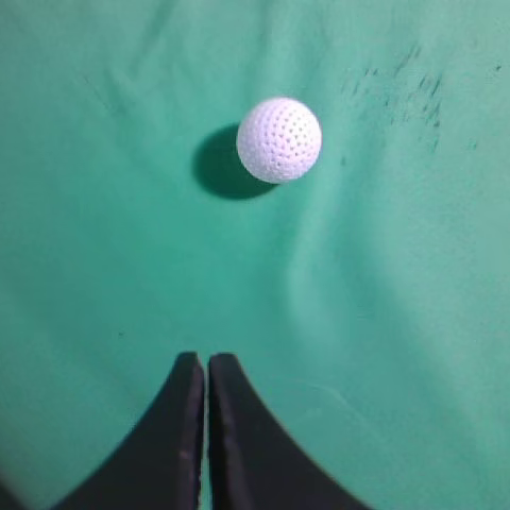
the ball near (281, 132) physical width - 1.6 inches
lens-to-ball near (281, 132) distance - 9.4 inches
